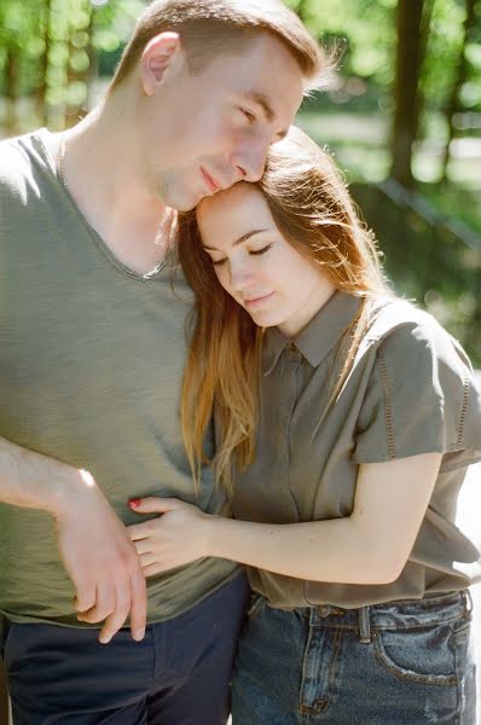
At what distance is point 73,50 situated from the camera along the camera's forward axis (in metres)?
11.3

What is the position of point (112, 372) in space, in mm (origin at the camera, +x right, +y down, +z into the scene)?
(-268, 22, 2057)

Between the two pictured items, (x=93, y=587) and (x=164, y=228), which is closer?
(x=93, y=587)

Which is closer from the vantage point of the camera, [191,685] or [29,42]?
[191,685]

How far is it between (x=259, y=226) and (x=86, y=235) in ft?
1.21

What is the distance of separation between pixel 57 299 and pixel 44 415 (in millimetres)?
240

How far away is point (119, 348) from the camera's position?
2.06m

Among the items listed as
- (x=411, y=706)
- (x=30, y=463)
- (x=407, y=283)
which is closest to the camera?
(x=30, y=463)

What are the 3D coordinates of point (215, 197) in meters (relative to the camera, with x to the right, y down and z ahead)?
(-0.05, -0.35, 2.10)

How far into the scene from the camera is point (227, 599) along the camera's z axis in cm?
236

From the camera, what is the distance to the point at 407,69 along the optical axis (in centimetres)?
1266

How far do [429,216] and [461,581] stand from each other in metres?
8.54

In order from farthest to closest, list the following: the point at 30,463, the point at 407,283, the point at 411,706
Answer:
the point at 407,283, the point at 411,706, the point at 30,463

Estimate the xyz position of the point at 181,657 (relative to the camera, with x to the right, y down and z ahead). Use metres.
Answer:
(-0.13, 0.68, 2.24)

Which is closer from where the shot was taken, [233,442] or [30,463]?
[30,463]

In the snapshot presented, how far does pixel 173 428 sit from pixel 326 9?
18731 mm

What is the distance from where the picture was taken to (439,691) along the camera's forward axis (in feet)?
6.92

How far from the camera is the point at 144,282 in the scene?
6.85ft

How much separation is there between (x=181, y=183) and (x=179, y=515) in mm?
710

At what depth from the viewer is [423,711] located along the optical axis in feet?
6.89

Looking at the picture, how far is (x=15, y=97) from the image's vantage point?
1440 cm

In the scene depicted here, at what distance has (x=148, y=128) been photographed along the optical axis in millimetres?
2080

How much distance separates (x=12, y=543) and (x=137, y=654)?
1.23ft
